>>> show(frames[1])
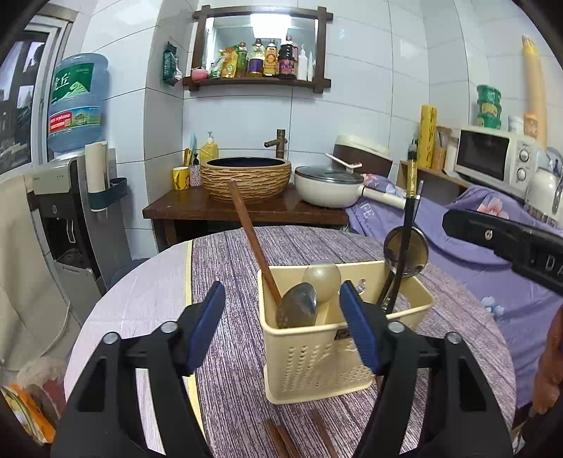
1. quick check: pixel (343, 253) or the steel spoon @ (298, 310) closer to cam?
The steel spoon @ (298, 310).
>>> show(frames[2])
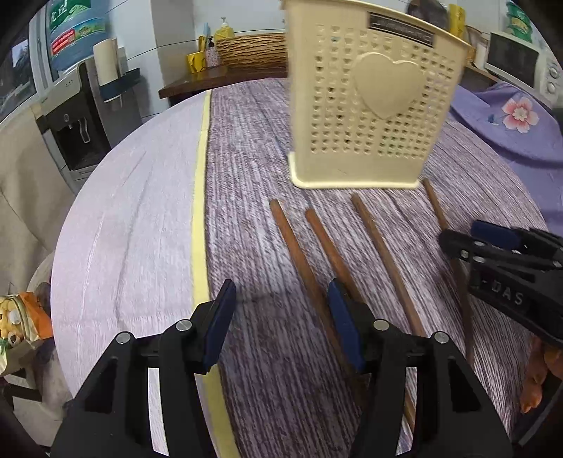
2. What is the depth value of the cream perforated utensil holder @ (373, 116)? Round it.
~5 inches.
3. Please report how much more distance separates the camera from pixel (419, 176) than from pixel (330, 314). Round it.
~3 inches.
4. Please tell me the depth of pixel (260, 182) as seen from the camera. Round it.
~8 inches.
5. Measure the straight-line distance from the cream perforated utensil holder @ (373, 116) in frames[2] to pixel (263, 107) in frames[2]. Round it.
~9 inches.
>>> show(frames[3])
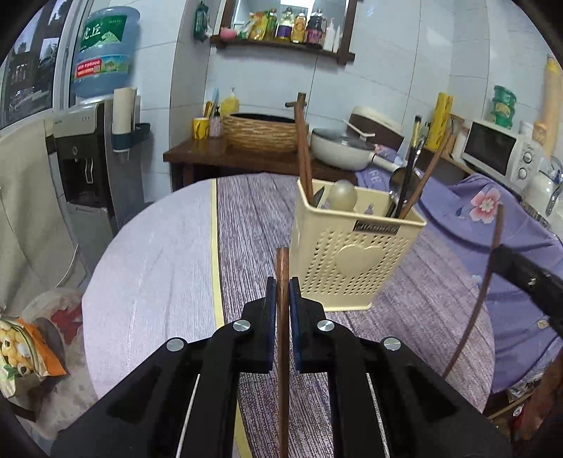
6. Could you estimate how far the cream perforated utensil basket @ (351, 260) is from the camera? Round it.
~9 inches.
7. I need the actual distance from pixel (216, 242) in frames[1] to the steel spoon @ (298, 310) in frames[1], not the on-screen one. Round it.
~15 inches.
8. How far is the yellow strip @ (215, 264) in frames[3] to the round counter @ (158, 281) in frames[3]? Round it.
~4 inches.
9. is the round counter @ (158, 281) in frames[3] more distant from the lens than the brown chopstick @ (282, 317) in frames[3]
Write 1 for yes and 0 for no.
1
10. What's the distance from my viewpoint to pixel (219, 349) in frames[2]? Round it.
~3 inches.
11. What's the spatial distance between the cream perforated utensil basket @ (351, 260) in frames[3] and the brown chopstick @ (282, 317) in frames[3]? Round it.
~5 inches.
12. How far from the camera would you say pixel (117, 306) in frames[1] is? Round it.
~11 inches.
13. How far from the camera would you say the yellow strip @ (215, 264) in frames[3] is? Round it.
~12 inches.
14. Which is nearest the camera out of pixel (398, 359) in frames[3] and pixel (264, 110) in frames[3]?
Pixel (398, 359) in frames[3].
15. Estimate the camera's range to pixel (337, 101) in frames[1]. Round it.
~39 inches.
